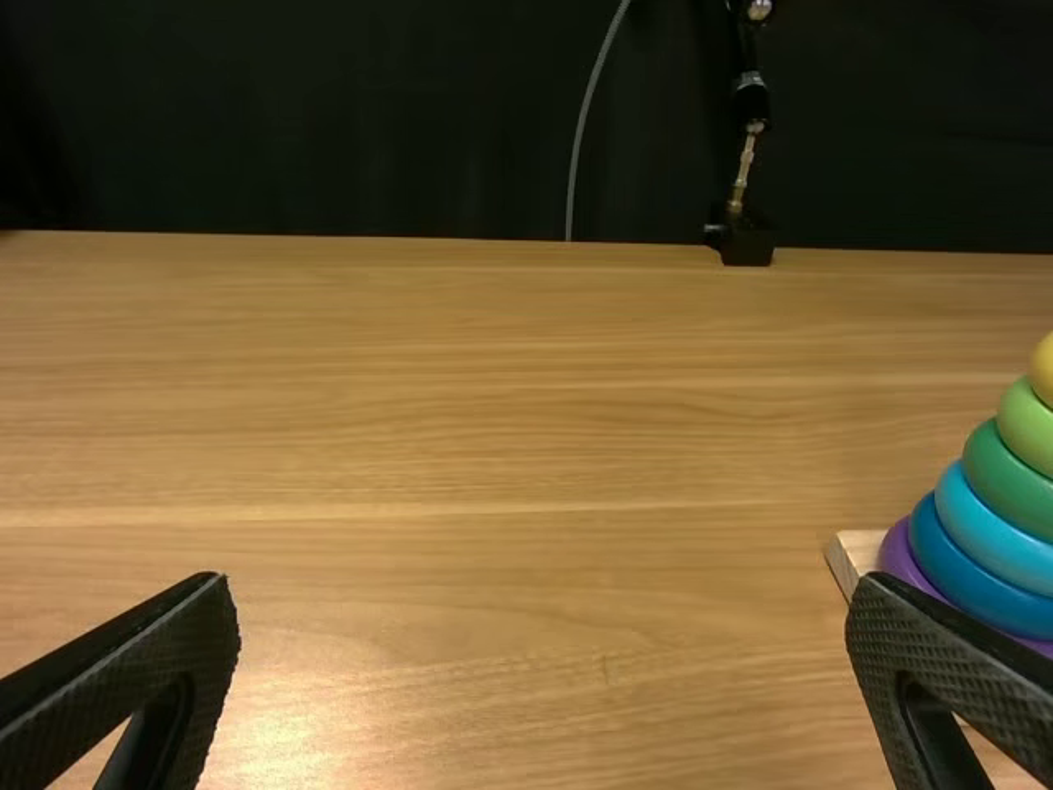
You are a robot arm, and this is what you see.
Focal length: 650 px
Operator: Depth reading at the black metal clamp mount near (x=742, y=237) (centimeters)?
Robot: around 58.0 centimetres
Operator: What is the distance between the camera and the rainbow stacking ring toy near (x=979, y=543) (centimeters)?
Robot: around 21.9 centimetres
